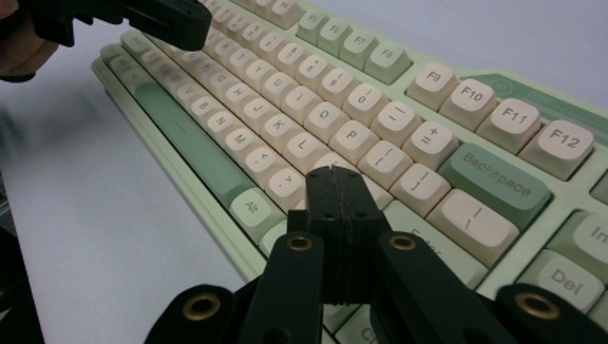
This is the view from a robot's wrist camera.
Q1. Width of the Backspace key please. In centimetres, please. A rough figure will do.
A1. 2 centimetres

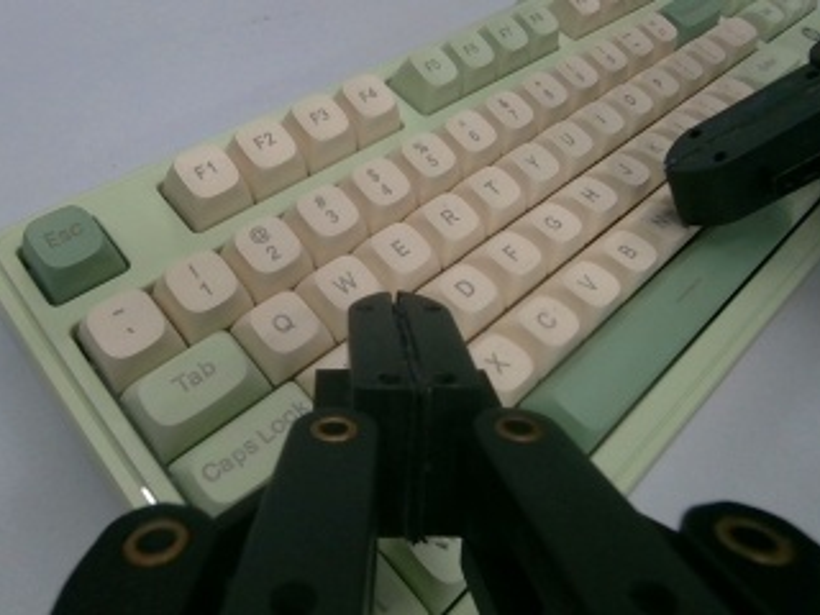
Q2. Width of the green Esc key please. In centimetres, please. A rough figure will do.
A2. 2 centimetres

